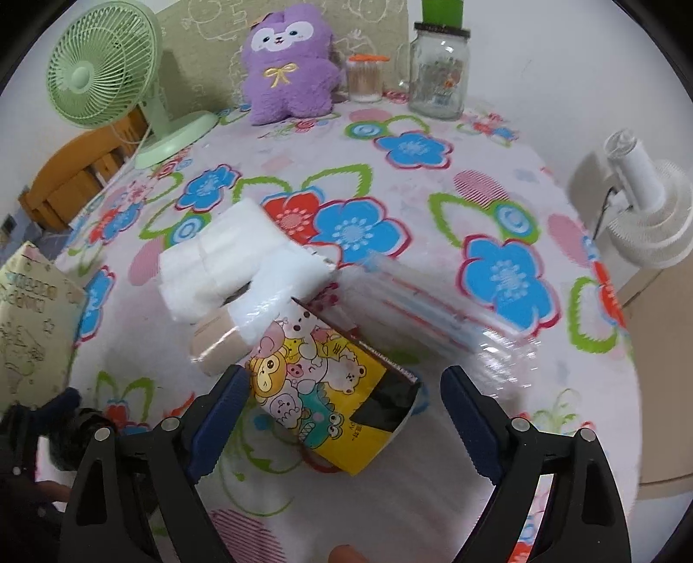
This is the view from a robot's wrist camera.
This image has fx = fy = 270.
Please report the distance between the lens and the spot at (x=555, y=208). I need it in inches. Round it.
7 inches

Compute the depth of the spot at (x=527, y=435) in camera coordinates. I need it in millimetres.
60 millimetres

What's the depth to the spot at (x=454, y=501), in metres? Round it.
0.09 metres

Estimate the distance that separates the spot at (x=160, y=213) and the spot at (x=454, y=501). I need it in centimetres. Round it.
34 centimetres

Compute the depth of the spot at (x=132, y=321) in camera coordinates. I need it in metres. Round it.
0.16 metres

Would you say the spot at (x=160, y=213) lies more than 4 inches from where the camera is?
yes

